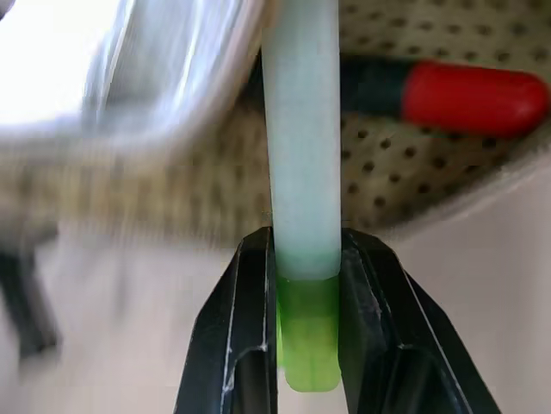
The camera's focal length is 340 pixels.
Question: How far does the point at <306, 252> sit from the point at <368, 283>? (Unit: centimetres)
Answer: 1.5 centimetres

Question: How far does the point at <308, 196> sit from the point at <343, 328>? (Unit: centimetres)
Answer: 3.0 centimetres

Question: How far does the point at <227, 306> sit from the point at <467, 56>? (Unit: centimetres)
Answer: 12.5 centimetres

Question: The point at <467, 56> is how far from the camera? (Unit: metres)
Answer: 0.124 metres

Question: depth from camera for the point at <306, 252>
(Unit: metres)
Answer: 0.077 metres

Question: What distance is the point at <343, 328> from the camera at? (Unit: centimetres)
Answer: 7.5 centimetres

